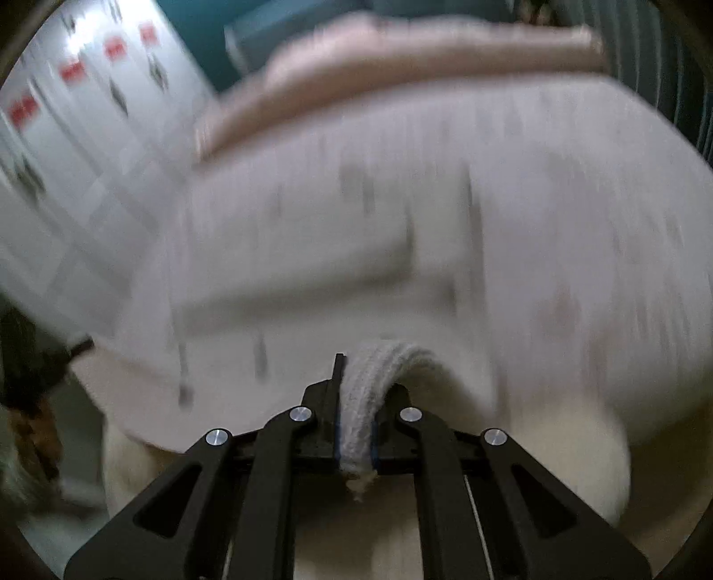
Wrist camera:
Operator: how far is the point at (537, 116) from the point at (166, 144) in real life
In millimeters, please.
Robot: 1952
Operator: ok so the point at (166, 144) and the point at (231, 156), which one is further away from the camera in this shot
Robot: point at (166, 144)
Operator: Which object has the greater depth, the point at (554, 319) or the point at (447, 186)?
Robot: point at (447, 186)
